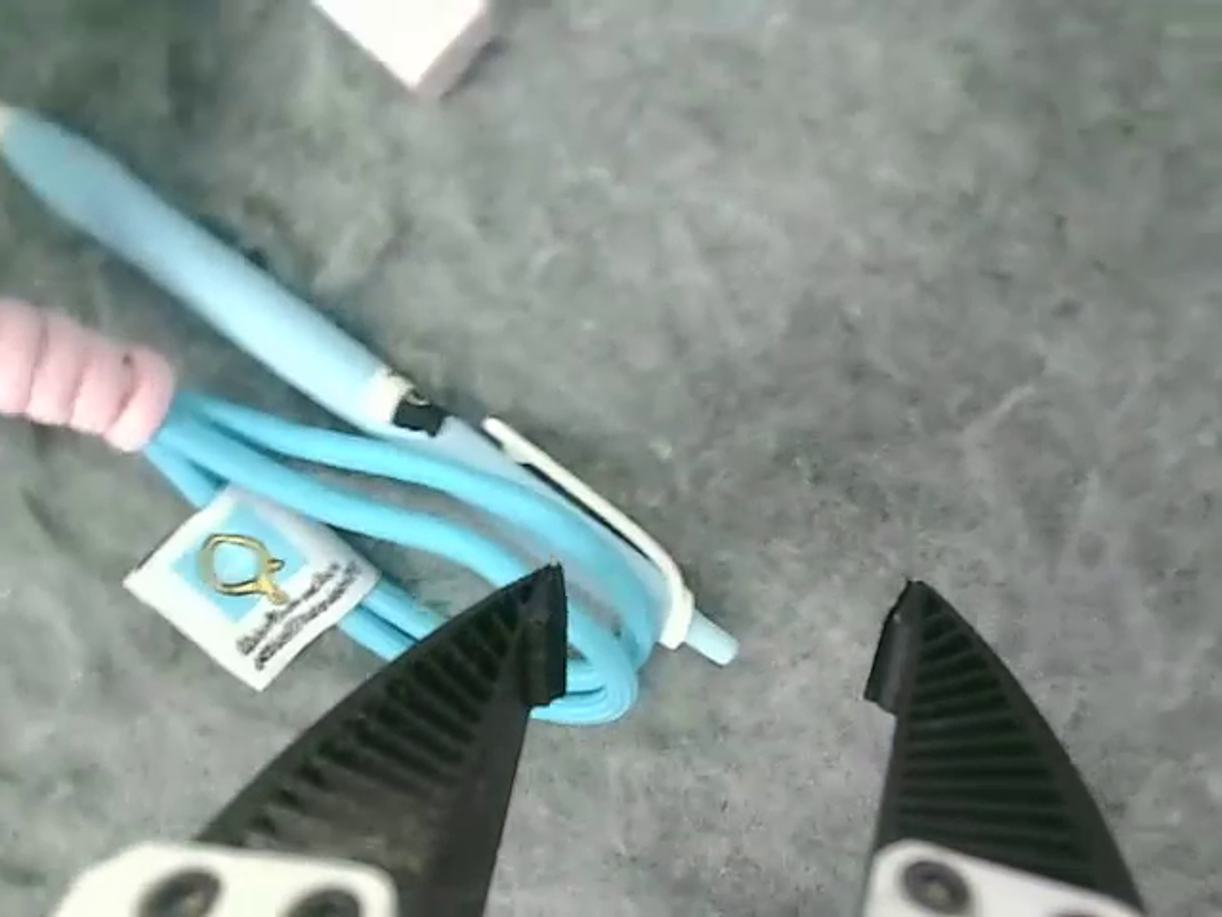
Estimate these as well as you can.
Prompt: In which direction, leftward or rightward from the camera, would a sideways sweep of the light blue pen near (62,167) bring it into contact with the small tag near (252,577)?
Response: Rightward

Prompt: If you scatter-plot the objects' pixel coordinates on matplotlib's default y-up axes without inverting them, which of the light blue pen near (62,167) or the small tag near (252,577) is plotted higher?
Response: The small tag

Prompt: Viewing this photo on a small screen that starts at the top and scrolls down, which of the light blue pen near (62,167) or the small tag near (252,577) comes into view first?
Response: The light blue pen

Prompt: If you removed whichever of the light blue pen near (62,167) or the small tag near (252,577) is further left in the image, which would remain?
Response: The small tag

